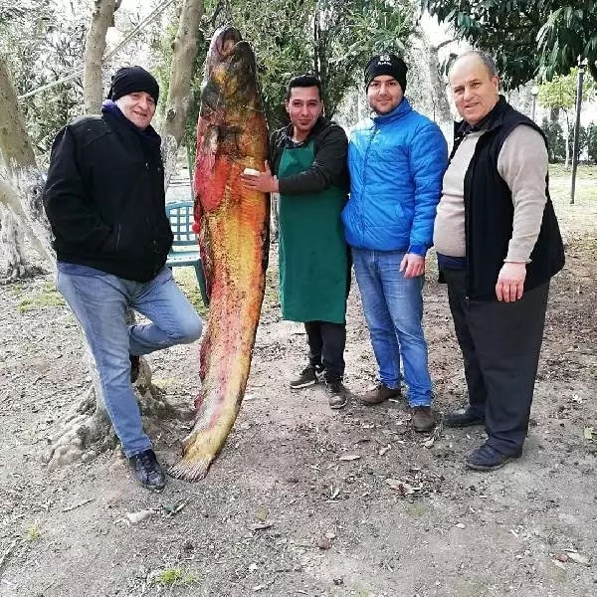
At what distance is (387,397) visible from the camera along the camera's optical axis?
13.1 feet

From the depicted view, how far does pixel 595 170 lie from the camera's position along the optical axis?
22266mm

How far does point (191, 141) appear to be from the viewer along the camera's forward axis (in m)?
9.59

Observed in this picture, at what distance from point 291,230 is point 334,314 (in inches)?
23.6

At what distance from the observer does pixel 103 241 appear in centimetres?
277

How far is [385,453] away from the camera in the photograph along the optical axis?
3.43 m

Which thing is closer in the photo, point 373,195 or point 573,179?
point 373,195

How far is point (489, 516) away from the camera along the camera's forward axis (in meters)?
2.86

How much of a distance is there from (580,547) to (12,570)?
2.47m

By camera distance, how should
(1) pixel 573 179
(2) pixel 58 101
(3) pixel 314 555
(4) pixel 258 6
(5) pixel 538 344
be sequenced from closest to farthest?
1. (3) pixel 314 555
2. (5) pixel 538 344
3. (4) pixel 258 6
4. (2) pixel 58 101
5. (1) pixel 573 179

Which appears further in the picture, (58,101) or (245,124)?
(58,101)

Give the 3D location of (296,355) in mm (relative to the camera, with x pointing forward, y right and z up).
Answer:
(4992, -20, -468)

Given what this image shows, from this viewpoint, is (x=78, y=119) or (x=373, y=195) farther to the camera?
(x=373, y=195)

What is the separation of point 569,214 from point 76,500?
37.7ft

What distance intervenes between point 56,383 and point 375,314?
8.41 ft

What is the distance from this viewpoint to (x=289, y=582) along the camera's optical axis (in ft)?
8.23

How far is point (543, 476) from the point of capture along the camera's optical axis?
10.4 feet

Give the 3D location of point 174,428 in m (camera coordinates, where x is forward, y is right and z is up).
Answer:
(3.64, -0.74, -0.77)

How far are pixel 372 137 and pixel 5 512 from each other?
273 centimetres

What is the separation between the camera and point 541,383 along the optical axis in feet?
14.2

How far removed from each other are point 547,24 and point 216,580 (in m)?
4.56

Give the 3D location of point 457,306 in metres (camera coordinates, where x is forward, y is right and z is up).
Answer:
(3.39, 0.88, -0.05)

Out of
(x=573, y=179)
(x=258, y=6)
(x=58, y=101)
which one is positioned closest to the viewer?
(x=258, y=6)
